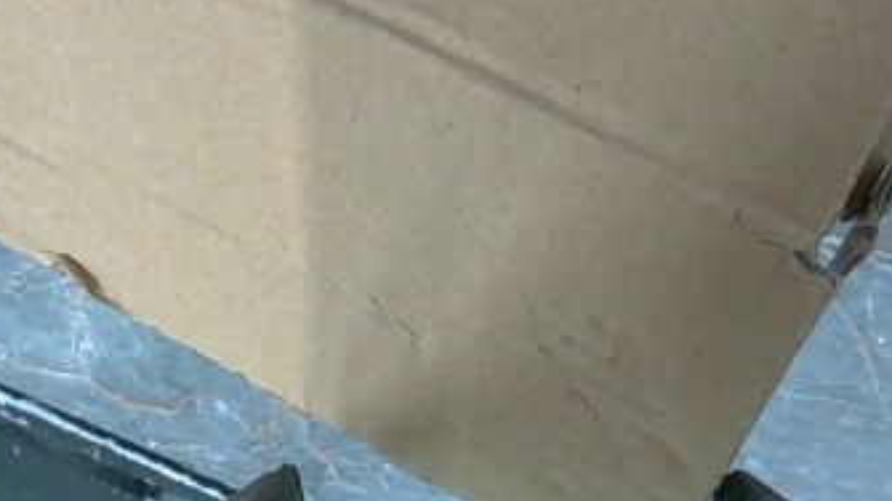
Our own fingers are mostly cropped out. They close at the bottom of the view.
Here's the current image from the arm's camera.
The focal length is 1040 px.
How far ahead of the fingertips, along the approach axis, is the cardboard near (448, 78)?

0.9 inches

